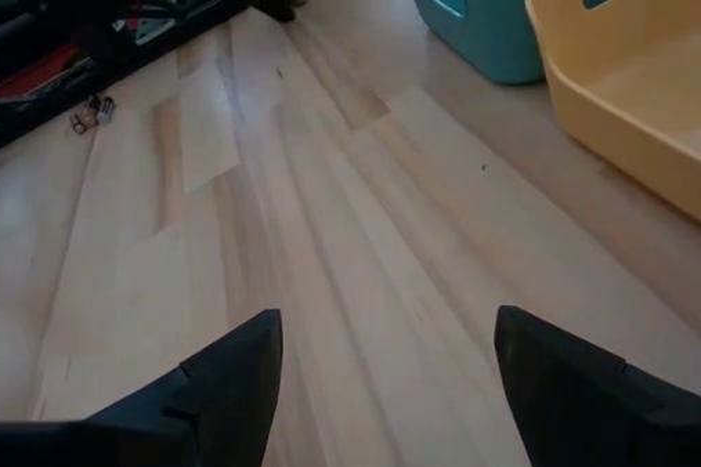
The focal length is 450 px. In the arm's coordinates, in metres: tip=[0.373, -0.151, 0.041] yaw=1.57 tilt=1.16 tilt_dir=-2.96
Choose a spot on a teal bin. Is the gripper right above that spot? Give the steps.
Teal bin: at (481, 26)
Spot straight below the gripper: (432, 410)
Error right in the image ≈ 0.055 m
Error up in the image ≈ 0.158 m
Image right, in the arm's axes = (cos(yaw), sin(yaw)) = (cos(1.57), sin(1.57)) = (0.001, 1.000)
Image up, in the arm's axes = (-sin(yaw), cos(yaw)) = (-1.000, 0.001)
Move = error right · image right + error up · image up = 0.055 · (0.001, 1.000) + 0.158 · (-1.000, 0.001) = (-0.158, 0.055) m
New position = tip + move = (0.373, -0.151) + (-0.158, 0.055) = (0.215, -0.096) m
Distance to move = √((-0.158)² + 0.055²) = 0.167 m
Lined up (within 0.02 m)? 0.167 ≥ 0.02, so no
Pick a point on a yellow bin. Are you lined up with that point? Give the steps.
Yellow bin: at (662, 64)
Spot straight below the gripper: (432, 410)
Error right in the image ≈ 0.122 m
Error up in the image ≈ 0.131 m
Image right, in the arm's axes = (cos(yaw), sin(yaw)) = (cos(1.57), sin(1.57)) = (0.001, 1.000)
Image up, in the arm's axes = (-sin(yaw), cos(yaw)) = (-1.000, 0.001)
Move = error right · image right + error up · image up = 0.122 · (0.001, 1.000) + 0.131 · (-1.000, 0.001) = (-0.131, 0.122) m
New position = tip + move = (0.373, -0.151) + (-0.131, 0.122) = (0.242, -0.029) m
Distance to move = √((-0.131)² + 0.122²) = 0.179 m
Lined up (within 0.02 m)? 0.179 ≥ 0.02, so no
